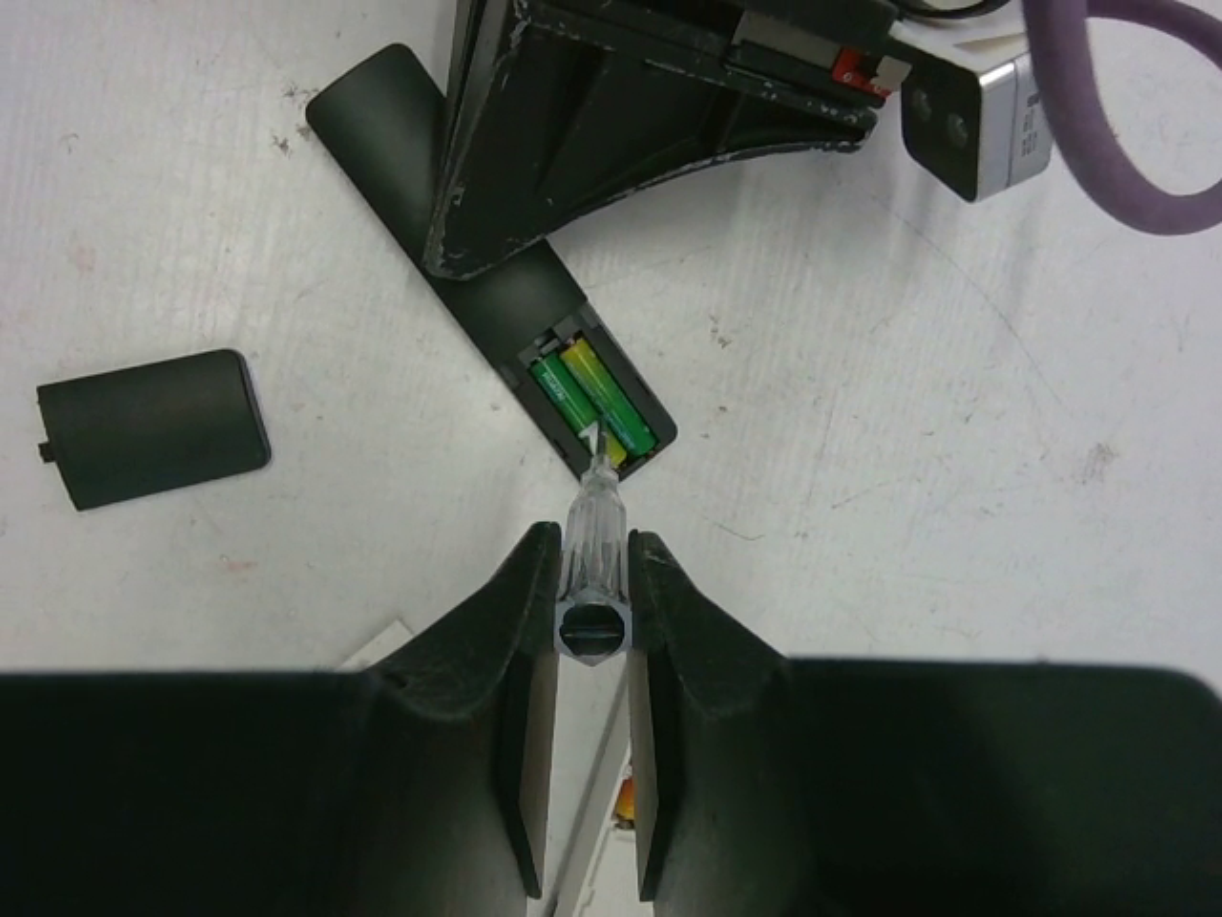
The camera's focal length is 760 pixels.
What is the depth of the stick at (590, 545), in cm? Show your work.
True size ≈ 1.2 cm
Opposite edges: (562, 545), (627, 545)
Apparent size = 627 − 562 = 65 px
Distance = focal length × true size / apparent size = 760 × 1.2 / 65 = 14.0 cm
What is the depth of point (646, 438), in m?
0.250
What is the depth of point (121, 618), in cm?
22.9
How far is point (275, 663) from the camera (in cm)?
24.1
